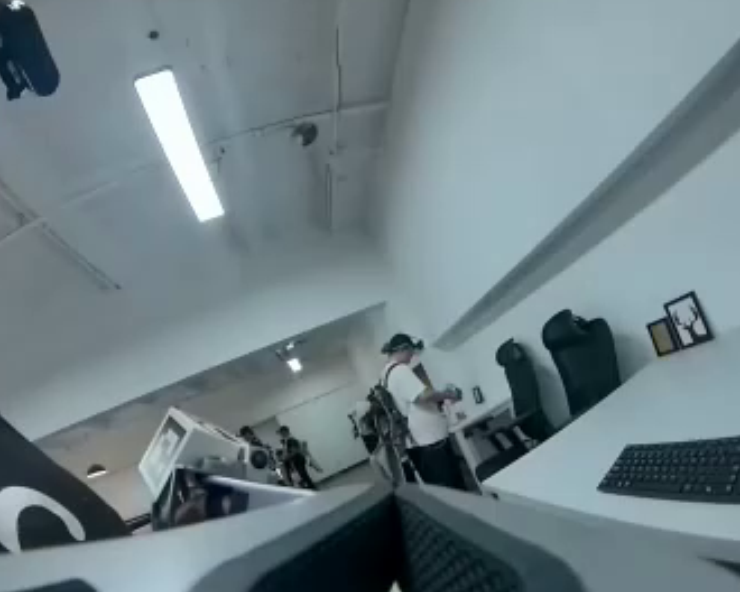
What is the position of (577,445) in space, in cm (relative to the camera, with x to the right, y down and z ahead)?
(59.6, 43.3, 81.7)

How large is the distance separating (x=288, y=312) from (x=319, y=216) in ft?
3.690

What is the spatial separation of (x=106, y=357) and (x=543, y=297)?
408.6cm

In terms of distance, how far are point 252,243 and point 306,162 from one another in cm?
118.3

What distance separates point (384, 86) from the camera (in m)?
2.346

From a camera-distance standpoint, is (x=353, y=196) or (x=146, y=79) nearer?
(x=146, y=79)

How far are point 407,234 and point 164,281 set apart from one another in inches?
104.04

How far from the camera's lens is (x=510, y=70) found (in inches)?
51.29

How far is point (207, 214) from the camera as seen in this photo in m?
2.383

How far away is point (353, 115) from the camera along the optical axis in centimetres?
251.8

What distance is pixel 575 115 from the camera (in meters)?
1.086

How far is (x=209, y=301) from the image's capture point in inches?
138.08

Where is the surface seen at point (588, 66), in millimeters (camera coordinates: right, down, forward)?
(749, -847, 946)

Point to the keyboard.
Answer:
(729, 465)

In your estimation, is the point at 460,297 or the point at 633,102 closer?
the point at 633,102

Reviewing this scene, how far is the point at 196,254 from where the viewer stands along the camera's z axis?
135.71 inches

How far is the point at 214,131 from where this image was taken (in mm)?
2267

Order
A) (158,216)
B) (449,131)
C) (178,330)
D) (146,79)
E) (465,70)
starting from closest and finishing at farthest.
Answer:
(146,79), (465,70), (449,131), (158,216), (178,330)
